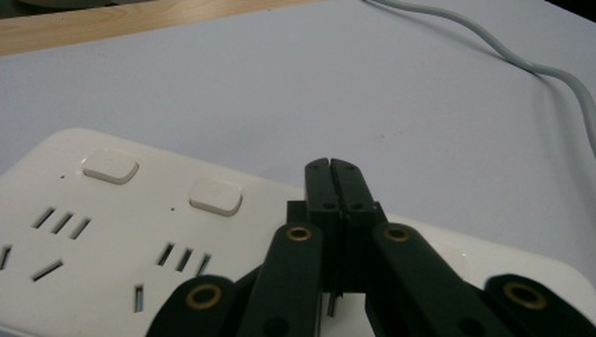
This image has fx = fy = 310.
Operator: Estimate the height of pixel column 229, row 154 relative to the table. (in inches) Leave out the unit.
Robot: 0.0
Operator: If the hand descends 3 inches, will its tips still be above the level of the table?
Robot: No.
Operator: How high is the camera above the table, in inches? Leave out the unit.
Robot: 5.0
